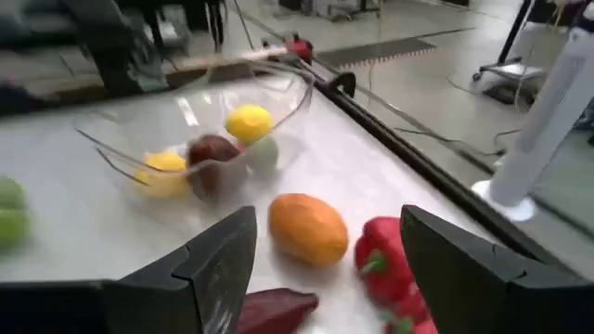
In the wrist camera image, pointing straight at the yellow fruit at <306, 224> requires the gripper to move down.
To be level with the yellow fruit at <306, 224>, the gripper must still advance 0.144 m.
